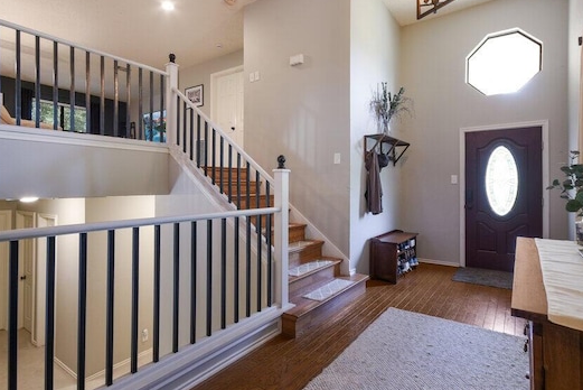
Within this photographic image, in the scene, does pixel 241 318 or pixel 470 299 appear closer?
pixel 241 318

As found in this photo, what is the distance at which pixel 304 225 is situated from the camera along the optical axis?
3882 mm

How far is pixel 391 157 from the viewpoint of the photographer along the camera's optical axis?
468 centimetres

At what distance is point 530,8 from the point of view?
13.5ft

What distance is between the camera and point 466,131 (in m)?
4.57

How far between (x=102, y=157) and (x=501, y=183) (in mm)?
4868

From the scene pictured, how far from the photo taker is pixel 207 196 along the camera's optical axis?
308 centimetres

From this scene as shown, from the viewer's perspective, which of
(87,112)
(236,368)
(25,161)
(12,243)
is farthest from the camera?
(87,112)

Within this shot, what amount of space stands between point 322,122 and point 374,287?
202cm

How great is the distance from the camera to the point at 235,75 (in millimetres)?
6033

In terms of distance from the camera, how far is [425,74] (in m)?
4.88

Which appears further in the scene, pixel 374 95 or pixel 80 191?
pixel 374 95

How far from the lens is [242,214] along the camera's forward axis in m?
2.29

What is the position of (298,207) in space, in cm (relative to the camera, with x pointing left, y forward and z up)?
(-9, 406, -16)

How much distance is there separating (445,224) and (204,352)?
13.0 feet

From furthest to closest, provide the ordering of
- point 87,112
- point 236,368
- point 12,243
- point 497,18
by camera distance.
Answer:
point 497,18 → point 87,112 → point 236,368 → point 12,243

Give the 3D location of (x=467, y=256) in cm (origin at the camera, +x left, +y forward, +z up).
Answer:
(-252, 463, -87)

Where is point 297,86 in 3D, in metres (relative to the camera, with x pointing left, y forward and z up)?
(-0.07, 4.04, 1.37)

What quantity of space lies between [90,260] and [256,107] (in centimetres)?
315

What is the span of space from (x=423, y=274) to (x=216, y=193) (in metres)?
2.99

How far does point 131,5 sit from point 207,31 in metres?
1.17

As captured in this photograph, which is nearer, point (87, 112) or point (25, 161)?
point (25, 161)

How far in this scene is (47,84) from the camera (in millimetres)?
7842
